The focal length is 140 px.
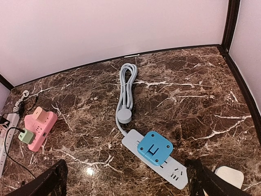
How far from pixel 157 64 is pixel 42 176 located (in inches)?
17.40

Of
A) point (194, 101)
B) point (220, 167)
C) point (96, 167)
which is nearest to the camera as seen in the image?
point (220, 167)

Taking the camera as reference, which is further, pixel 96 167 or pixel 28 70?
pixel 28 70

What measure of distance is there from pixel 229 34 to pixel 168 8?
0.863 feet

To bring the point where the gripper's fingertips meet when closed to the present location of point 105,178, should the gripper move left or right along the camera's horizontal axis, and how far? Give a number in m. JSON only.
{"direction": "left", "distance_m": 0.052}

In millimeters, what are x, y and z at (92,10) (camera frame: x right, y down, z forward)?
(-110, -281, 379)

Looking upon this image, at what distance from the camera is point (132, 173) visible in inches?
11.29

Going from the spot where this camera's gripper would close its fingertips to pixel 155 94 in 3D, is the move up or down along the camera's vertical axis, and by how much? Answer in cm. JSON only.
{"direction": "up", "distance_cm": 6.1}

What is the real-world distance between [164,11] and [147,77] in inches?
9.04

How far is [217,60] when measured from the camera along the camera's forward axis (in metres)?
0.40

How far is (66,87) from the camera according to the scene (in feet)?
1.67

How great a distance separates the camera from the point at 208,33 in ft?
1.41

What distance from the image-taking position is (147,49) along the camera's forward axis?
51.2cm

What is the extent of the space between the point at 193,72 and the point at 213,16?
231mm

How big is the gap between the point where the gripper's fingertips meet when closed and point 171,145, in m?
0.19

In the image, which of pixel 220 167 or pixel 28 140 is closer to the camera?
pixel 220 167

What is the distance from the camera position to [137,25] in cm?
43.0

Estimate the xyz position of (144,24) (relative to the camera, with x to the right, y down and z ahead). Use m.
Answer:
(0.059, -0.248, 0.426)

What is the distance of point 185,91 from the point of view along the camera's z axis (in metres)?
0.37

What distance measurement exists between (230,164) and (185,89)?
0.23 m

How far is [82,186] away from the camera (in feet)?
0.96

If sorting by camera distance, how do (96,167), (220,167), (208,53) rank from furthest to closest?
(208,53)
(96,167)
(220,167)

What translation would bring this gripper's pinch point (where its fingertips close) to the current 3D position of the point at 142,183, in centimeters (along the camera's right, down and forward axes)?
(3.5, 13.5, 17.6)

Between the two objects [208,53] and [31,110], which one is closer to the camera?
[208,53]

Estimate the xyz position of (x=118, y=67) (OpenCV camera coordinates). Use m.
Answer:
(-0.031, -0.109, 0.490)

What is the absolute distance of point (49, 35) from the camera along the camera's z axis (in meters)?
0.44

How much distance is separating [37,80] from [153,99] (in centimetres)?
59.0
